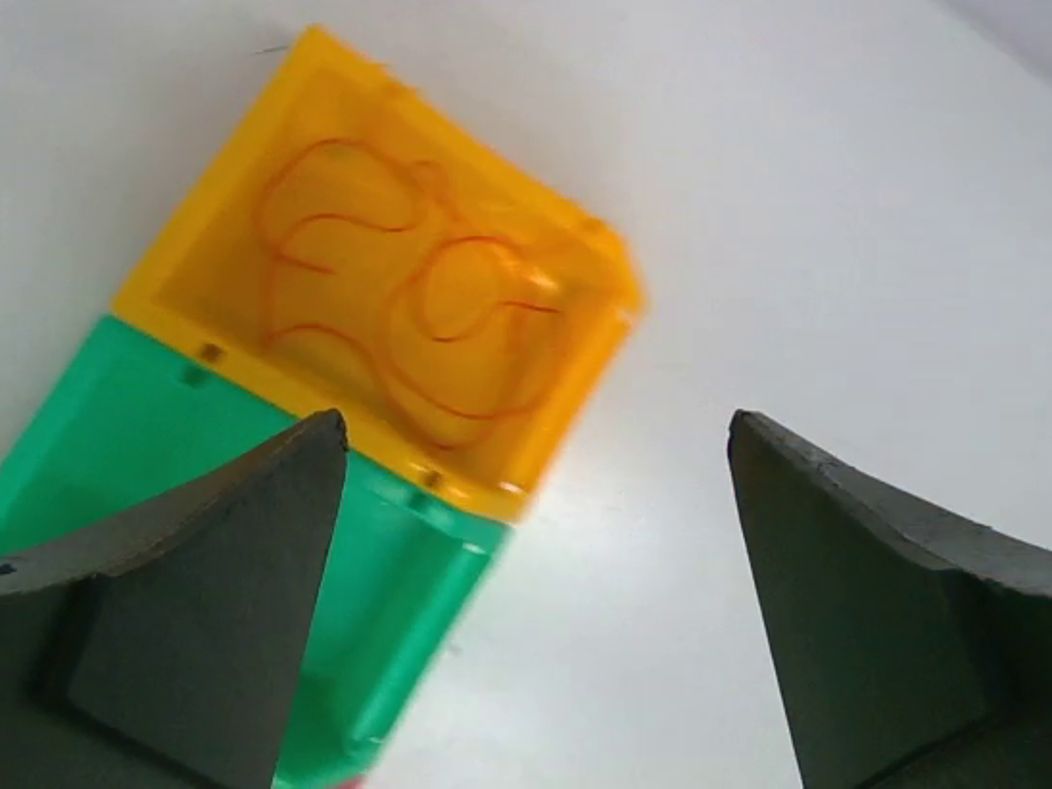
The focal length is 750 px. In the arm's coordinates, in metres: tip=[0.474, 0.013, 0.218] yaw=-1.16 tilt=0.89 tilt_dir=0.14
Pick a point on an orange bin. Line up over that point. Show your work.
Orange bin: pixel (358, 262)
Spot straight below the gripper: (397, 367)
Error right in the picture ~ -0.017 m
Error up in the picture ~ 0.047 m
Picture right, in the arm's axes = (cos(yaw), sin(yaw)) = (cos(-1.16), sin(-1.16)) = (0.399, -0.917)
Picture up, in the arm's axes = (-sin(yaw), cos(yaw)) = (0.917, 0.399)
Move = error right * picture right + error up * picture up = -0.017 * (0.399, -0.917) + 0.047 * (0.917, 0.399) = (0.036, 0.034) m
New position = tip + move = (0.474, 0.013) + (0.036, 0.034) = (0.510, 0.047) m
Distance to move = sqrt(0.036**2 + 0.034**2) = 0.050 m
Lined up already (within 0.02 m)? 0.050 >= 0.02, so no
